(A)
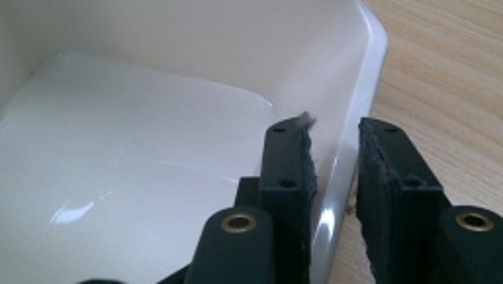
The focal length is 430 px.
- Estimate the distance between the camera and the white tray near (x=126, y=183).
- 17.0 cm.
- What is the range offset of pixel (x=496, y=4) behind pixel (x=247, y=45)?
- 4.0 cm.
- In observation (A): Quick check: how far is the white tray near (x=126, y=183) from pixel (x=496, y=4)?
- 20.2 cm.
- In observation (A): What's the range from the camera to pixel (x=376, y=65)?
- 10.3 cm.
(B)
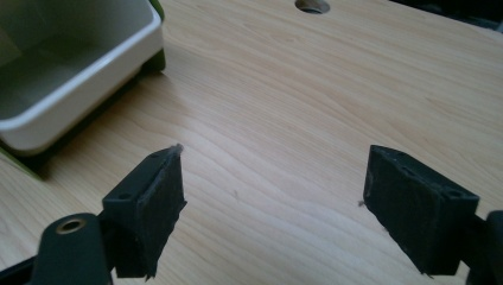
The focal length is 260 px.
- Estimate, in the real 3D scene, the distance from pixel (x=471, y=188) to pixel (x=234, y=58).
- 24.0 cm.
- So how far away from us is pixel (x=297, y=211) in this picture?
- 18.0 cm.
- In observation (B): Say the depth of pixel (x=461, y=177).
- 20.4 cm.
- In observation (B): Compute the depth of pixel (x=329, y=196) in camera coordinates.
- 18.8 cm.
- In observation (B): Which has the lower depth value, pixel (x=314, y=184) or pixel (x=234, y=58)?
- Pixel (x=314, y=184).
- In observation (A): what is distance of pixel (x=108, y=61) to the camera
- 20.3 cm.
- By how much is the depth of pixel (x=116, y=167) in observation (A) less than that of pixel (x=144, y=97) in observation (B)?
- 6.2 cm.
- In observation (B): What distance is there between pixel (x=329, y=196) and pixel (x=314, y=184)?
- 1.4 cm.
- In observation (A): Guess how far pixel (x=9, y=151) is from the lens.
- 18.4 cm.
